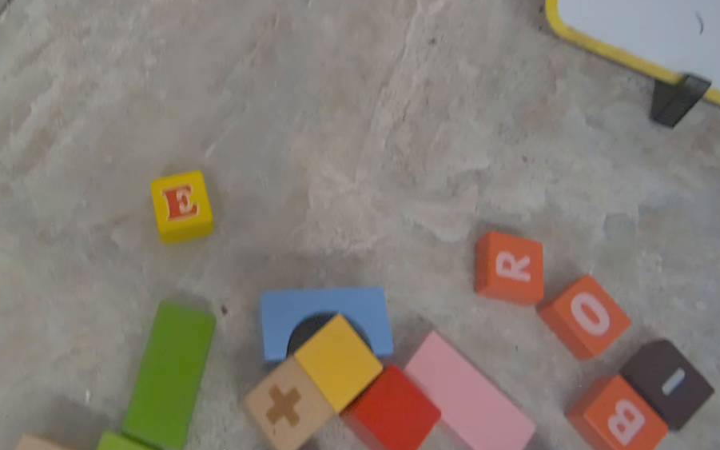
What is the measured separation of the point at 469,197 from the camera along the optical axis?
1.074 feet

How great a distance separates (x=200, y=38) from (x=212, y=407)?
0.208 metres

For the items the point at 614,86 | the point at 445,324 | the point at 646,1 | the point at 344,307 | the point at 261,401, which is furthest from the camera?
the point at 614,86

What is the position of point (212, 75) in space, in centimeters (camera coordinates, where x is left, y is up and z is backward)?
(9.2, 8.6, -31.7)

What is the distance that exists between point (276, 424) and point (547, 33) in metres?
0.293

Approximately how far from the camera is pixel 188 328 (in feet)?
0.812

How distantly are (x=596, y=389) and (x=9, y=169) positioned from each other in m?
0.321

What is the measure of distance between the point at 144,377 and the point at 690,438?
0.264m

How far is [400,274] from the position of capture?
301mm

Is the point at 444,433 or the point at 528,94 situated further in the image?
the point at 528,94

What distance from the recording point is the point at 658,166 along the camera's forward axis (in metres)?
0.364

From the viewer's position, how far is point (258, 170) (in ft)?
0.986

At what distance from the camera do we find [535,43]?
0.377m

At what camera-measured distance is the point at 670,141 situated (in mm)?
372

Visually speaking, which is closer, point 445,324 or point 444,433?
point 444,433

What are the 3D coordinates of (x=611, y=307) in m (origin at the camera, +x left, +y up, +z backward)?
(-0.120, -0.037, -0.309)

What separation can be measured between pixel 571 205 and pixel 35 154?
1.011ft

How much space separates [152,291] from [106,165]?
0.075 meters

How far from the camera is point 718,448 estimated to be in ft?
1.021

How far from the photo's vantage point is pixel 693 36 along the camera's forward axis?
0.360 m

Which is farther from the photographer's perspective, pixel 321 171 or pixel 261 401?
pixel 321 171

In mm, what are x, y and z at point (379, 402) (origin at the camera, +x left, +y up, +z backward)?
(-5, -72, -247)

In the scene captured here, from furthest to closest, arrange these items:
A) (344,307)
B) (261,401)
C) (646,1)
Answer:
(646,1) > (344,307) > (261,401)
